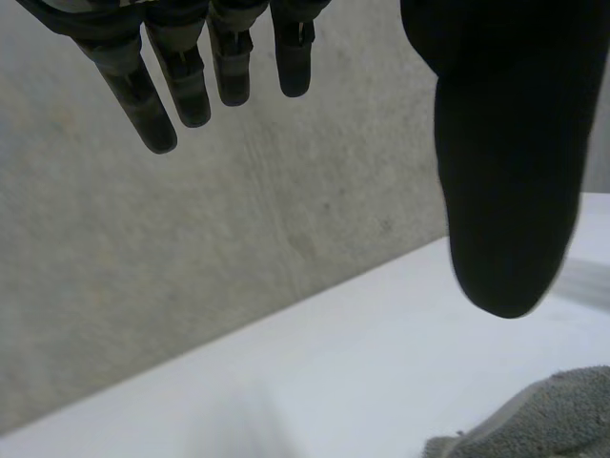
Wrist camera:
### How much distance separates the camera from point column 369, row 147? A rough figure will do.
0.70m

### How much distance separates the camera from point column 144, row 248? A rough figure will do.
0.58m

### How much distance separates the camera from point column 363, row 33? A rough figure will do.
0.66m

### How much distance separates the camera from point column 310, row 228? A rough figure will do.
0.68m

### How much distance separates the camera from point column 227, row 310? A rough figure will do.
0.64m

### How much distance separates the camera from point column 304, row 389? A rough figure will do.
0.44m

### Please give distance of point column 369, row 147 from point column 227, row 310. A rough figure will do.
0.39m

